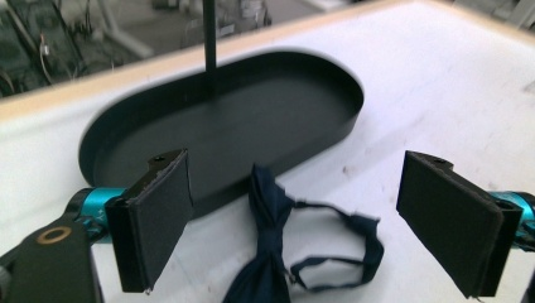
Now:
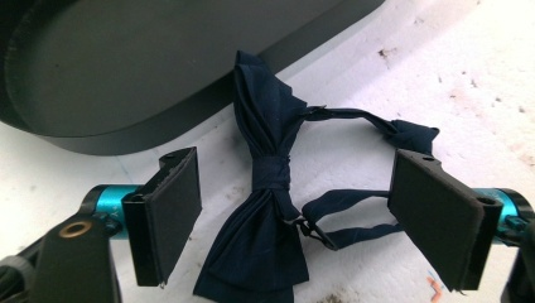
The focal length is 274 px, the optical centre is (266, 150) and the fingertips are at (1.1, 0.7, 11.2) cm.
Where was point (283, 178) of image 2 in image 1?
[278, 246]
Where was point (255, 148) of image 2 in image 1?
[260, 223]
